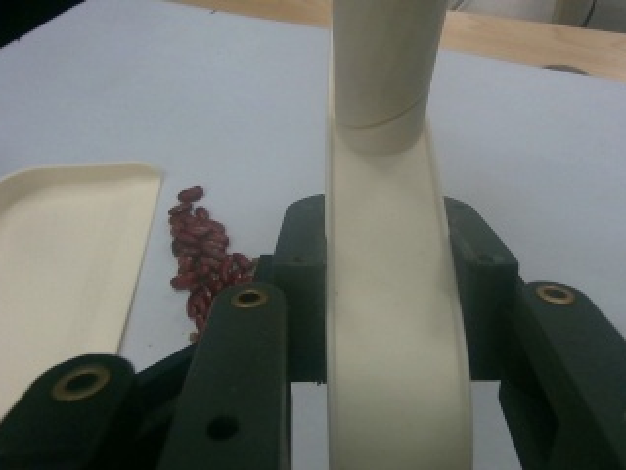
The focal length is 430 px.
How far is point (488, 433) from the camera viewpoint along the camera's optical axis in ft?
0.547

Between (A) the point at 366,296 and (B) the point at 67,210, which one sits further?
(B) the point at 67,210

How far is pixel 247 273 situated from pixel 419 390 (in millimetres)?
177

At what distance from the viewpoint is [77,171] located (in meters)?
0.322

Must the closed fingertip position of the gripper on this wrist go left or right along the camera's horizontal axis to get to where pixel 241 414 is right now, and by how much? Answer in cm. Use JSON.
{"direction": "left", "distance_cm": 2.6}

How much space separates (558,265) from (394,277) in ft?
0.537

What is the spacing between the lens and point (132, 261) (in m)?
0.264

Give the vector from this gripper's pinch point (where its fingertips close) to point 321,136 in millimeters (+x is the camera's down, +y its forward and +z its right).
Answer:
(-77, 191, -11)

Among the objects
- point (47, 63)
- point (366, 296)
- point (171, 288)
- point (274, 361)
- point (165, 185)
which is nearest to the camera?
point (274, 361)

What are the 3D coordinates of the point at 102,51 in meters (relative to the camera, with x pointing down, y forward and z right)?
(-0.188, 0.451, -0.214)

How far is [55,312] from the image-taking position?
0.830 feet

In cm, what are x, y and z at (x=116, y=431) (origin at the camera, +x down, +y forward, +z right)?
(2.5, 5.5, -2.5)

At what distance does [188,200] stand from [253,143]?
6.3cm

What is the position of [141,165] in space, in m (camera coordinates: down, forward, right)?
(-0.051, 0.320, -0.124)

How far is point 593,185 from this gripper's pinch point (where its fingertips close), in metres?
0.189

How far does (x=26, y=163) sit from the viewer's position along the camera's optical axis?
35.0 centimetres

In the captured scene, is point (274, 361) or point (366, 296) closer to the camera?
point (274, 361)

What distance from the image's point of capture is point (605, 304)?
188 mm

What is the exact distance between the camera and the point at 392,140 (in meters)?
0.096

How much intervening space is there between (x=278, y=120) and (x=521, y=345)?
0.919 ft

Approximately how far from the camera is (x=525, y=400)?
0.069 meters

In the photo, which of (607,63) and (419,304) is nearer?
(419,304)

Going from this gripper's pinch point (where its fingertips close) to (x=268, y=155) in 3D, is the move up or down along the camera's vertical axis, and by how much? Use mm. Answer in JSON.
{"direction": "up", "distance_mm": 62}

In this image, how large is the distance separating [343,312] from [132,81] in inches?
15.63

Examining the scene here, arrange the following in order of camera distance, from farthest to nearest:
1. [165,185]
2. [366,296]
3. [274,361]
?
[165,185]
[366,296]
[274,361]

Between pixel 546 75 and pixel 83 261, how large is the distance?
34.0cm

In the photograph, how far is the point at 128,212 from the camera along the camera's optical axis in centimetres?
29.2
